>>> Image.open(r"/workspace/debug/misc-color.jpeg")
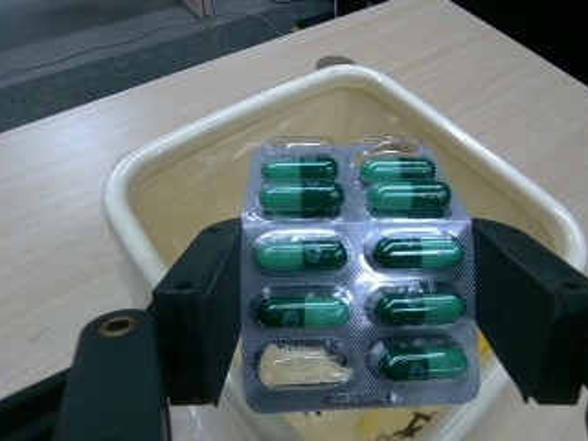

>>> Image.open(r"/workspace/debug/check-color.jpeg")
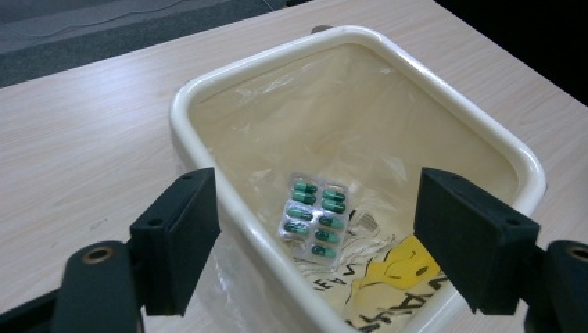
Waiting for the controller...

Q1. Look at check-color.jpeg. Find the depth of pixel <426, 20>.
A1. 19.7 in

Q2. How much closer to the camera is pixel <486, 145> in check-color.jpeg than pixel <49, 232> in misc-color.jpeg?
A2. 5.7 in

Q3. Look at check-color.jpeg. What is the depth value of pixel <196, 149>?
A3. 5.2 in

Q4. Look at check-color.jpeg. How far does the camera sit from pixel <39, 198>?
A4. 10.4 in

